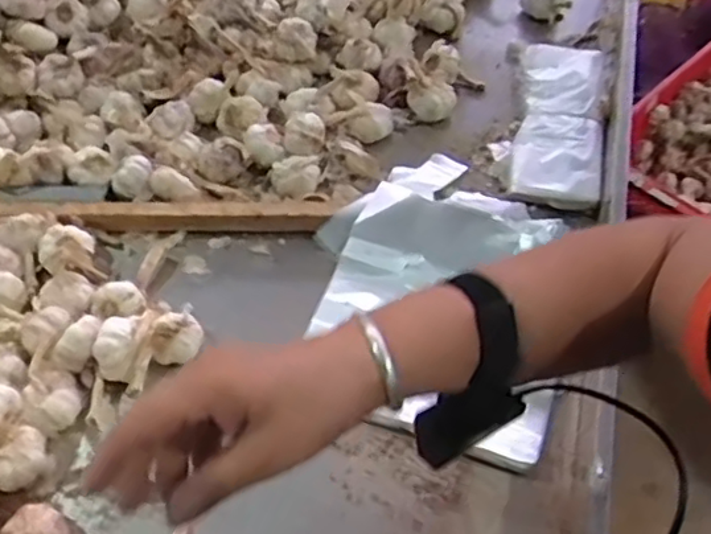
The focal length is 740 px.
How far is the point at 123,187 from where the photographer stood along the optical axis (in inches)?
31.27

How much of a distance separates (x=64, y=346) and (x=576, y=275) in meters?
0.487

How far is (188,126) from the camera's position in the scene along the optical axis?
85.2cm

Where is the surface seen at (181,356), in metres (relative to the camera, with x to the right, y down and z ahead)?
(-0.162, 0.083, 0.685)

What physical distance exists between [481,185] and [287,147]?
0.219 m

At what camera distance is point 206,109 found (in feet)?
2.854

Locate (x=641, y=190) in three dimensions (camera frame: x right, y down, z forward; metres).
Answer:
(0.551, -0.146, 1.419)

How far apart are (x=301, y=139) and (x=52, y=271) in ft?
0.957

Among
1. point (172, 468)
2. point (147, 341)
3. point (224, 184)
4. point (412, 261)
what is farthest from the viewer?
point (224, 184)

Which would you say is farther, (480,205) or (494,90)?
(494,90)

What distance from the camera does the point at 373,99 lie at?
87.6 cm

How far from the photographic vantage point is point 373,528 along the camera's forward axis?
1.987 feet

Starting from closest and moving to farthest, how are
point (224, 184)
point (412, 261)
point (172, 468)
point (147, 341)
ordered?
point (172, 468) → point (147, 341) → point (412, 261) → point (224, 184)

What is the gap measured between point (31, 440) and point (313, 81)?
0.526m

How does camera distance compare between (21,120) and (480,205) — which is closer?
(480,205)

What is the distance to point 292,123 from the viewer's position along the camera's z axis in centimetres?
81.4

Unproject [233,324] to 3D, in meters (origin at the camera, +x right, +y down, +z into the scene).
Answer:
(-0.129, 0.061, 0.776)

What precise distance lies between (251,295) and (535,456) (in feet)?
1.077

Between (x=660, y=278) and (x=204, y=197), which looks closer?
(x=660, y=278)

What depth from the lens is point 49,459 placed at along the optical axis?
640 mm

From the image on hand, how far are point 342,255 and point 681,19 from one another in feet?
4.214

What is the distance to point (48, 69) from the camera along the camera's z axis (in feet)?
2.825

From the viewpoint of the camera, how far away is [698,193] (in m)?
1.459
